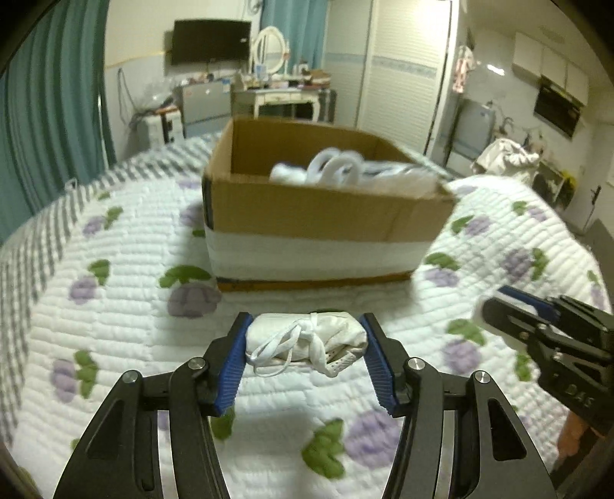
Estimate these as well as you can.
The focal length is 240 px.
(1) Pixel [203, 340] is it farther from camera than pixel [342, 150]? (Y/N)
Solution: N.
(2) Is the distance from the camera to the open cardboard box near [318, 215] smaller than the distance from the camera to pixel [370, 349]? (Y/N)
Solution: N.
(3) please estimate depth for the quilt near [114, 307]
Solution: 16.8 cm.
